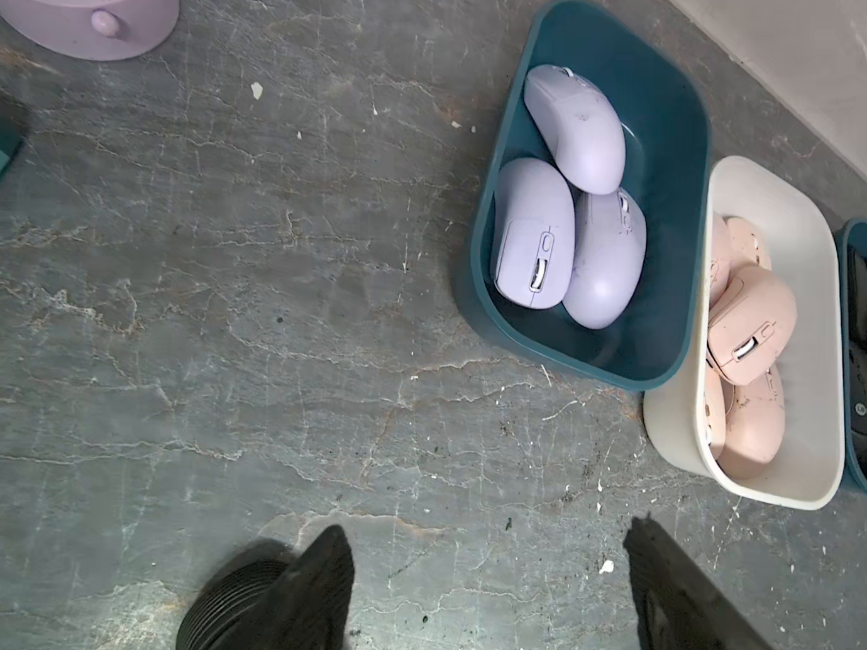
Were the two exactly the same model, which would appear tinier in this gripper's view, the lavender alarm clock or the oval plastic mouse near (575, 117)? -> The oval plastic mouse.
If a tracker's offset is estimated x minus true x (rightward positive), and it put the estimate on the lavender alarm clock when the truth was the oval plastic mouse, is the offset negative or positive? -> Negative.
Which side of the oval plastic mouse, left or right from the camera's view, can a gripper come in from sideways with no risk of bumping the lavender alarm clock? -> Right.
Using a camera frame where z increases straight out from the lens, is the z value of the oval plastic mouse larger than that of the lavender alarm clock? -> Yes.
